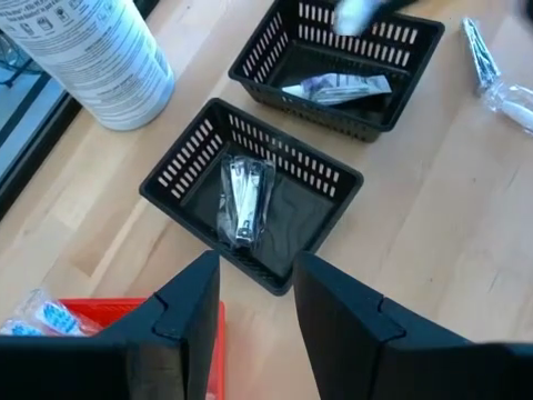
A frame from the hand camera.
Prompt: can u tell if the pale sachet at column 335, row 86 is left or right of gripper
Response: Right

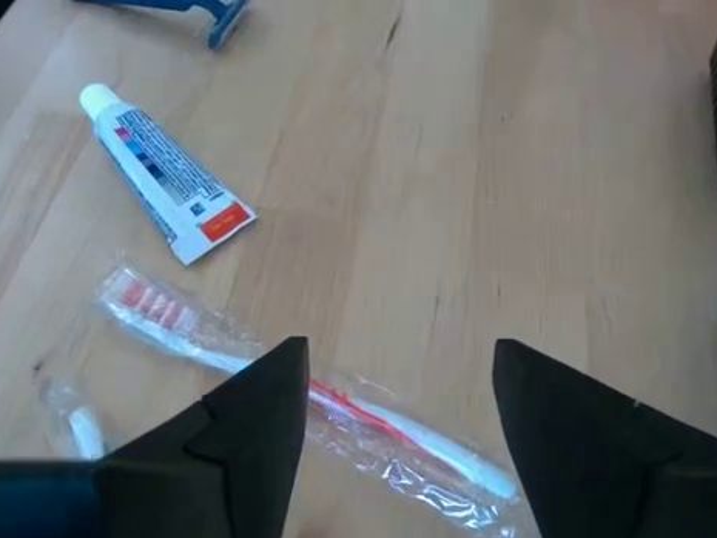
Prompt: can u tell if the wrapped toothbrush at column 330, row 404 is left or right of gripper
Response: Left

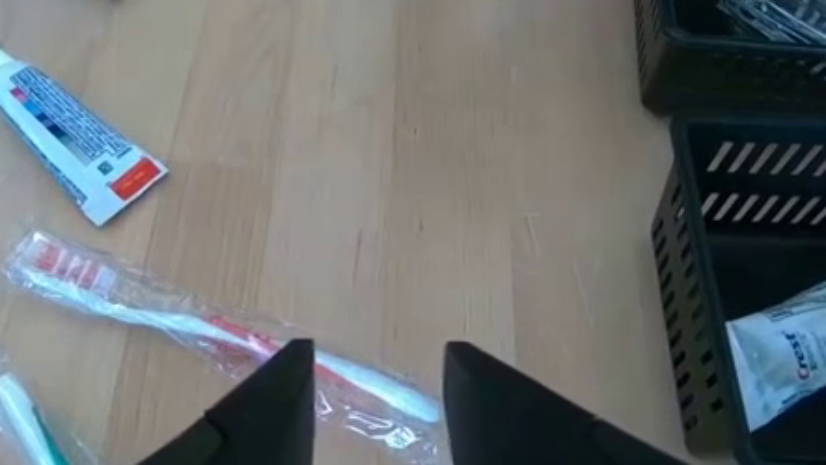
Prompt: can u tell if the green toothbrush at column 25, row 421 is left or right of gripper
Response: Left

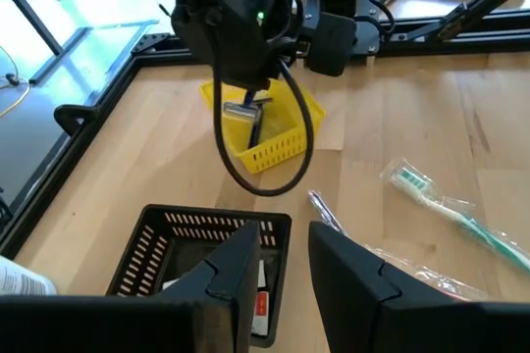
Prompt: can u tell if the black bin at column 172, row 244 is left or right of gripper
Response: Left

